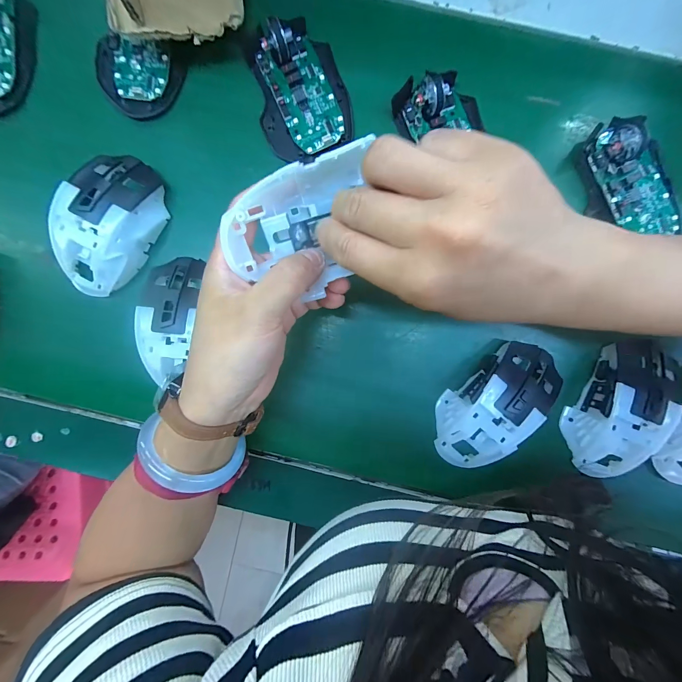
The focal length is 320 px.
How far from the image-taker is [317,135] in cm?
26.3

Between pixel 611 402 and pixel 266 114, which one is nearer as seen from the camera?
pixel 611 402

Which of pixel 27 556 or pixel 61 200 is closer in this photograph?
pixel 61 200

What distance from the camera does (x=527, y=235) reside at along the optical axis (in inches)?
4.93

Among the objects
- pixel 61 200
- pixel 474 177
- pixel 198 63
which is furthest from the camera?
pixel 198 63

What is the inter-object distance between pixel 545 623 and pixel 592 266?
0.543 ft

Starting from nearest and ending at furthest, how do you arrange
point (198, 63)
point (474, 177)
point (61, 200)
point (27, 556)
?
point (474, 177) → point (61, 200) → point (198, 63) → point (27, 556)

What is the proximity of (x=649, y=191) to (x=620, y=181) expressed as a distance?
0.027m

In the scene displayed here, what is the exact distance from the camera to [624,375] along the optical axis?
243mm

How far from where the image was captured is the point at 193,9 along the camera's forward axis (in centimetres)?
24.2

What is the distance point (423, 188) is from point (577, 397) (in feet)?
0.829

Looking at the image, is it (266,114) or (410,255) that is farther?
(266,114)

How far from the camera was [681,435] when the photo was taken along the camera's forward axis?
25.2cm

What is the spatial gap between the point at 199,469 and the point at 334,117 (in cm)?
28.8

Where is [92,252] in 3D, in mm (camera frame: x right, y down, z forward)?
(-194, -69, 246)

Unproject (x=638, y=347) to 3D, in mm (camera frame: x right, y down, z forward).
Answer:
(234, 5, 248)

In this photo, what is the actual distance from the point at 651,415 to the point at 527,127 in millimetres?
285

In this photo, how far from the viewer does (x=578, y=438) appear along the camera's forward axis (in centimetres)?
26.0

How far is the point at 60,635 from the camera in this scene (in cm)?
18.5

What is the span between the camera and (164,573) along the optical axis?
9.12 inches

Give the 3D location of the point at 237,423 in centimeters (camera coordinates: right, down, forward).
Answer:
(-6.3, 5.0, 19.3)

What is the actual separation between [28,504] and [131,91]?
0.656 metres

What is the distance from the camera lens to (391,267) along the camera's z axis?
13.1 cm
